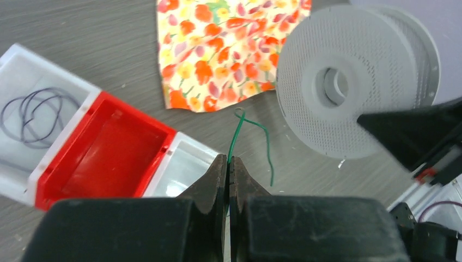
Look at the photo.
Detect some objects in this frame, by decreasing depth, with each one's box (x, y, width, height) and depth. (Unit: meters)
- floral cloth: [157, 0, 154, 112], 0.447 m
- white plastic bin: [143, 132, 75, 65], 0.431 m
- red plastic bin: [35, 92, 142, 118], 0.396 m
- white plastic bin: [0, 44, 101, 161], 0.330 m

